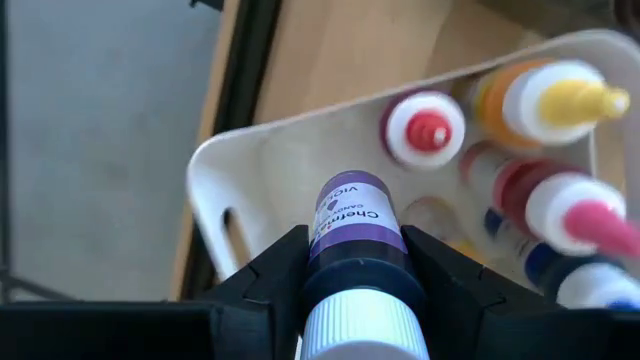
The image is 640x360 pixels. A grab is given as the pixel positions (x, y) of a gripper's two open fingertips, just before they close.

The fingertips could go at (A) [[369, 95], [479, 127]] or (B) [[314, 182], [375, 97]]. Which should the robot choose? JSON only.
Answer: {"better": "A", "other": "slips"}

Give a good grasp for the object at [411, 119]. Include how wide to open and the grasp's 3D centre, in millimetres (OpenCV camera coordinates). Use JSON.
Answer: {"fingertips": [[383, 172], [455, 82]], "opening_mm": 57, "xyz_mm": [49, -28, 168]}

